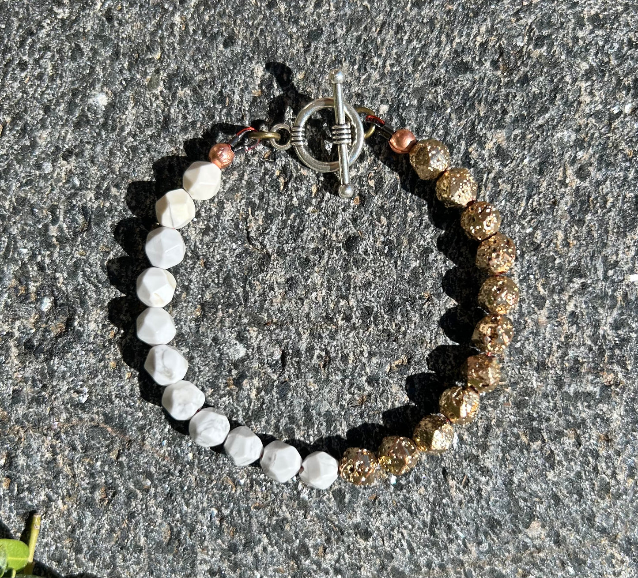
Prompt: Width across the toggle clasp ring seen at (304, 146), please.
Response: roughly 1.5cm

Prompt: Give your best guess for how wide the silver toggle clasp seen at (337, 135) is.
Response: roughly 1.5cm

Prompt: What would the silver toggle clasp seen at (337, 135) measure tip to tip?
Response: roughly 2.5cm

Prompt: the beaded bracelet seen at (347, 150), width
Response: roughly 7.6cm

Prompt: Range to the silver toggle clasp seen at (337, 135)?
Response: roughly 13.1cm

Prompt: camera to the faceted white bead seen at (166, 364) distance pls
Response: roughly 13.6cm

